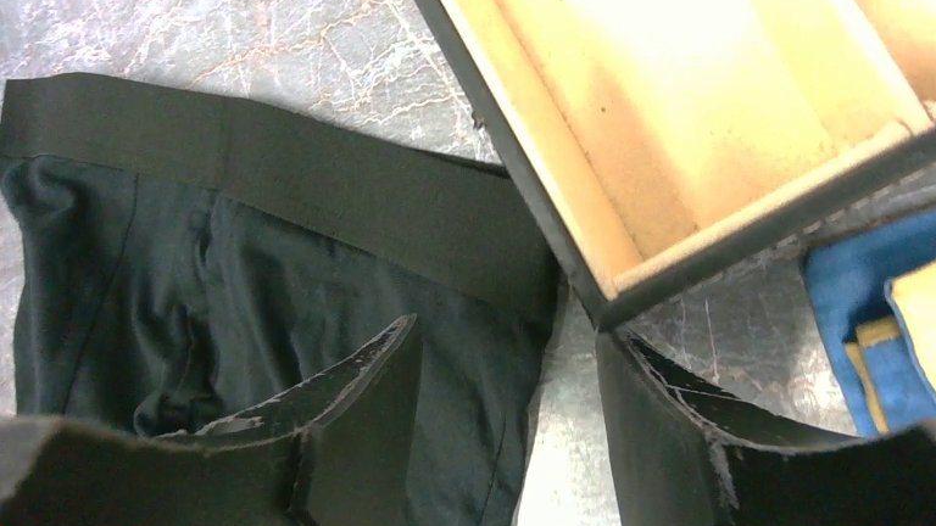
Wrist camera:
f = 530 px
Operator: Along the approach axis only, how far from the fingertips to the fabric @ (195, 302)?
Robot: Looks like 4.5 cm.
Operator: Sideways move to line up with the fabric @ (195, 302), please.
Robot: Should be 13.1 cm left.
